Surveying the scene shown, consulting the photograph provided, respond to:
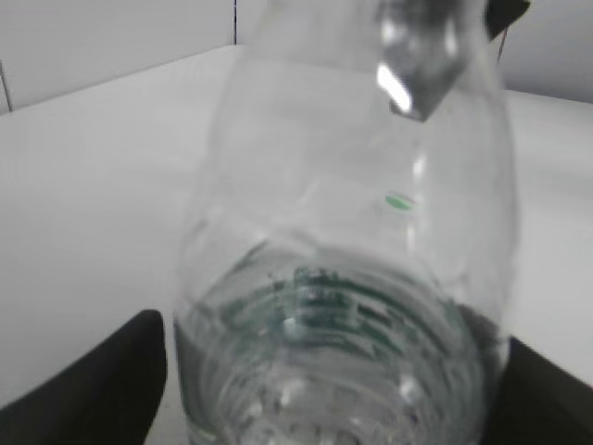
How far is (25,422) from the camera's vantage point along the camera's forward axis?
0.067 metres

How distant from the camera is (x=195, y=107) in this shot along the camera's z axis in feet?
1.478

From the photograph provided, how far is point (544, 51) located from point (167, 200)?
527 mm

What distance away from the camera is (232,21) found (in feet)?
2.334

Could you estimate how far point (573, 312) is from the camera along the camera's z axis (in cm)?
22.7

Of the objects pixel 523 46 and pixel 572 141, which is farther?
pixel 523 46

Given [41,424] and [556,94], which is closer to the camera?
[41,424]

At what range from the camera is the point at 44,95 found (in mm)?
437

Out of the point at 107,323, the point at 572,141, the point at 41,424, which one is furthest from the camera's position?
the point at 572,141

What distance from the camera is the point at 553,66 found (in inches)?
22.92

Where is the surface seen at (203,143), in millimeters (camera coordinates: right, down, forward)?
(-77, -53, 375)

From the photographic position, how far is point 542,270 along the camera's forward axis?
25.7cm

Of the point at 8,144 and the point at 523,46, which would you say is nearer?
the point at 8,144

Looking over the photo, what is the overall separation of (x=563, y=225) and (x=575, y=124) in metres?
0.241

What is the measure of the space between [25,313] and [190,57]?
495mm

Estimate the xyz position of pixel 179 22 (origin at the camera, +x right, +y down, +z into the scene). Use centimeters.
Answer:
(-15.3, -24.1, 59.9)

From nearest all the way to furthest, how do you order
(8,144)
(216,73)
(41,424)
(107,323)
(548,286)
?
1. (41,424)
2. (107,323)
3. (548,286)
4. (8,144)
5. (216,73)

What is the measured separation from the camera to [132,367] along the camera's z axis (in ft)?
0.295

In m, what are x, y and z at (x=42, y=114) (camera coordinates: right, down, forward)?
(-0.221, -0.081, 0.400)

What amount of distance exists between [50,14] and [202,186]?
255mm

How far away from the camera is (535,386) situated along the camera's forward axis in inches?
3.09

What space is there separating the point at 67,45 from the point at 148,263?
0.318 metres
